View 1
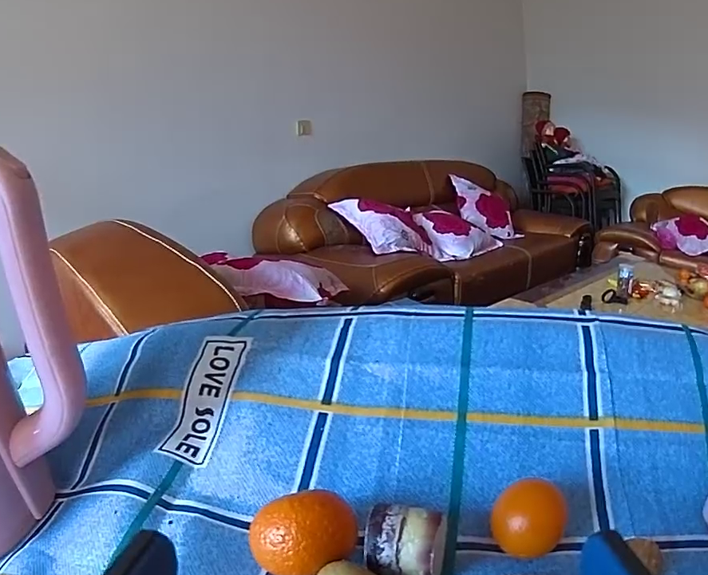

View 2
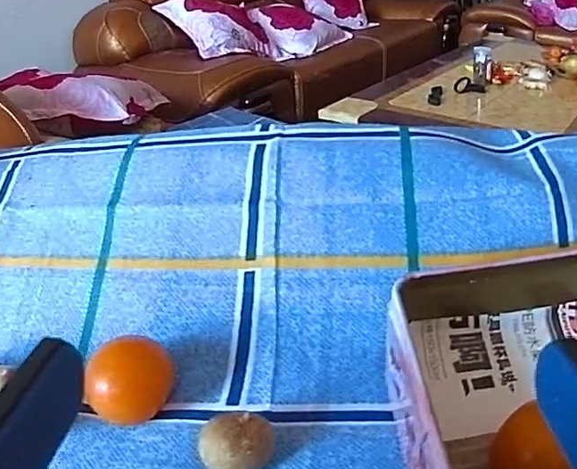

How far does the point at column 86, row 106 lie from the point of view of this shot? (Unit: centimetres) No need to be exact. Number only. 129
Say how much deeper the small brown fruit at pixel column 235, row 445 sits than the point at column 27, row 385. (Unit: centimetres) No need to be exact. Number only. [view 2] 9
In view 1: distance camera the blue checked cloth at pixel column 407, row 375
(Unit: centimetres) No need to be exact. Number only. 29
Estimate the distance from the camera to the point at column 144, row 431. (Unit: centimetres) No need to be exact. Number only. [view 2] 21
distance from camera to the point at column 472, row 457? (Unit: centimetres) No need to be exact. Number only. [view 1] 25
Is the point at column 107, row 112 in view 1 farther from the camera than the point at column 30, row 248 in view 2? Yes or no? Yes.
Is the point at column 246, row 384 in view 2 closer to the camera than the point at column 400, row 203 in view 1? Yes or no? Yes.
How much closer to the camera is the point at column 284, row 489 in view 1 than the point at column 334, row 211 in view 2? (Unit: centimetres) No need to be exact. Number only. 4
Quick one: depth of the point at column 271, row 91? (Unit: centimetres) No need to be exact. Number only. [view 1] 250
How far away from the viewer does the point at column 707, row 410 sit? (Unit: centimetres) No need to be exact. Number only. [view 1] 24
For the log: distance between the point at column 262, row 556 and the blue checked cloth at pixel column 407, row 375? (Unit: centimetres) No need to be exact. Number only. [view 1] 15
